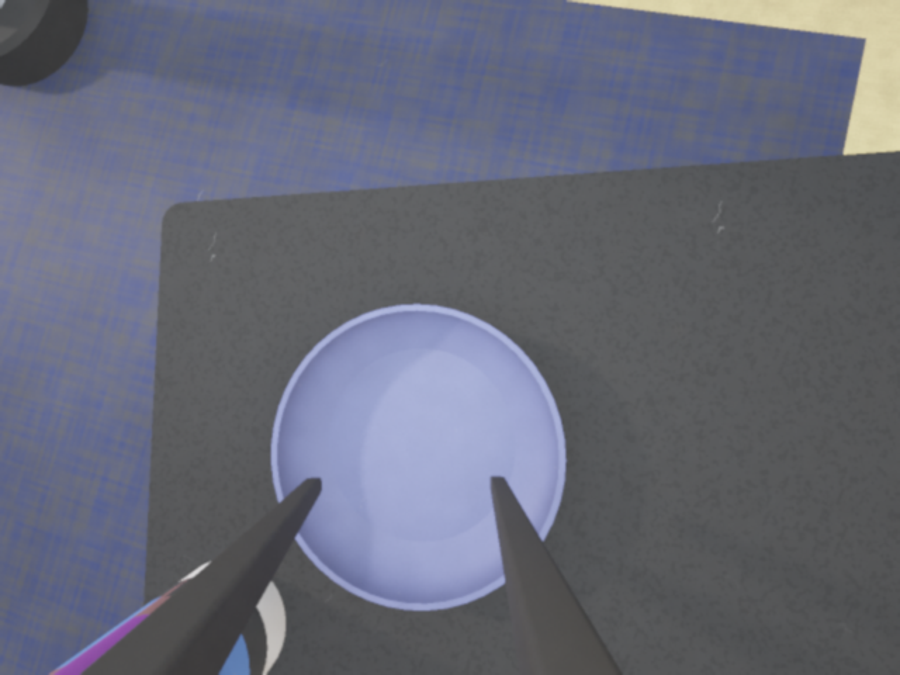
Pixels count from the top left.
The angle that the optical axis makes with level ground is 83 deg.
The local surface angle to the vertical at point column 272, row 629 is 1 deg.
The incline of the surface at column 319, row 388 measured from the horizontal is 35 deg.
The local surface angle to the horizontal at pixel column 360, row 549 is 34 deg.
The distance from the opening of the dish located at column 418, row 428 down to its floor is 1.9 cm.
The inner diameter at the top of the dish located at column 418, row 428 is 13.1 cm.
